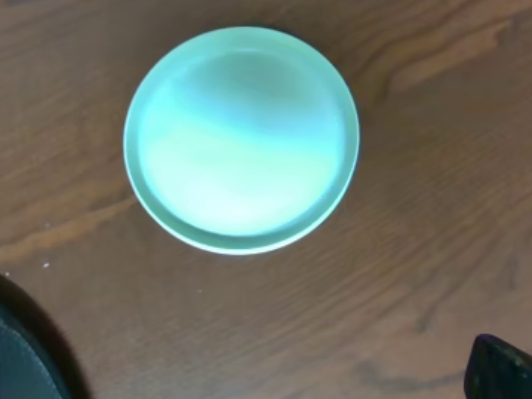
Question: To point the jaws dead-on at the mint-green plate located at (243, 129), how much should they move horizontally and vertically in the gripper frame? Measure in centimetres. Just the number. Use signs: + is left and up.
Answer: -1.7, -4.1

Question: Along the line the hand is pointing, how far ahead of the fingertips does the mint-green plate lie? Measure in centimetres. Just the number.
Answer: 31.7

